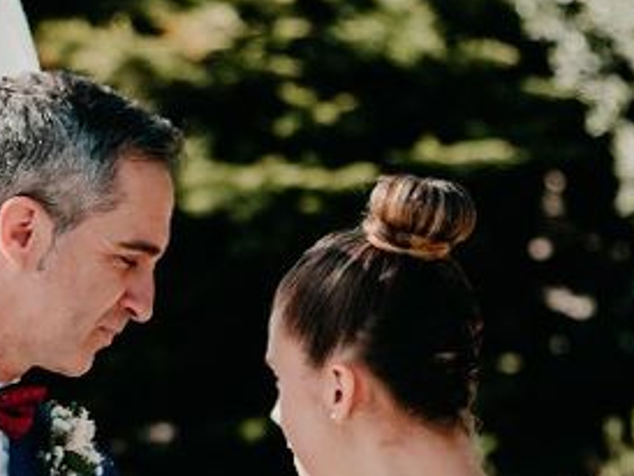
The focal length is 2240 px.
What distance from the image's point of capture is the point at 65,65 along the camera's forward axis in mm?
10554

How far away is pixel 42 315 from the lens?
2872mm

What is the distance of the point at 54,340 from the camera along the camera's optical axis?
9.47ft

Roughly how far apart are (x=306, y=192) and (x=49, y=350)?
25.1 ft

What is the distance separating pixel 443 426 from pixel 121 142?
1.99ft

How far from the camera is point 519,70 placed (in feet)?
37.2

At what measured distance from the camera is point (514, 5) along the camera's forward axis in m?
11.1

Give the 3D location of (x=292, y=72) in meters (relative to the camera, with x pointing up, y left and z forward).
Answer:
(0.79, 0.11, 10.69)

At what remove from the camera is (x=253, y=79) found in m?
10.7

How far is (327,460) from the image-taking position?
312 cm

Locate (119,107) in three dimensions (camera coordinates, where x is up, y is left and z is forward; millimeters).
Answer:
(173, 262, 2961)

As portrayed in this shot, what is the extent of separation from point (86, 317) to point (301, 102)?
25.5ft

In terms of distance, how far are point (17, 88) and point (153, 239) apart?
28 centimetres

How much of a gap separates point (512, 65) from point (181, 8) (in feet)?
5.39

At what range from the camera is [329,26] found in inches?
430

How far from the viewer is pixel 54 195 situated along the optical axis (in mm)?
2869

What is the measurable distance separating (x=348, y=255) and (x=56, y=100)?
1.60 ft

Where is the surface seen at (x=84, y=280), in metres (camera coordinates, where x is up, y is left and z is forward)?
(-0.06, 0.30, 2.88)
